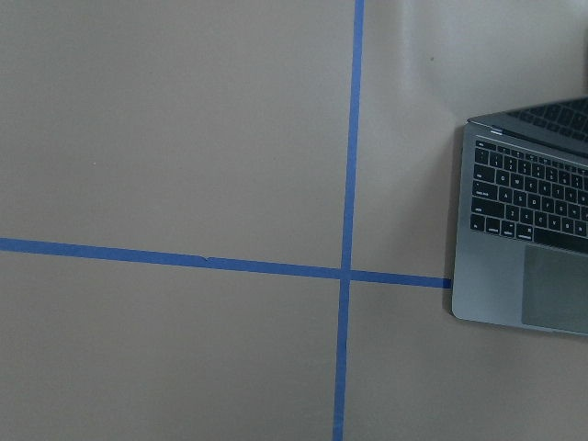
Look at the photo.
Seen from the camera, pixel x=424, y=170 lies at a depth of 44.6 centimeters.
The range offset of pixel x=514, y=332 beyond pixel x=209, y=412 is 8.9 centimeters.
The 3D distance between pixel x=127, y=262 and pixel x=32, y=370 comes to 10.7 centimeters.
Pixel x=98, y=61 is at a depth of 37.2 centimeters.
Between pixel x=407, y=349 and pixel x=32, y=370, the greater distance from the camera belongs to pixel x=407, y=349.
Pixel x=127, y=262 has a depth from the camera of 35.7 centimeters.
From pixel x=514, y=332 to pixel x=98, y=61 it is 48.4 centimeters.
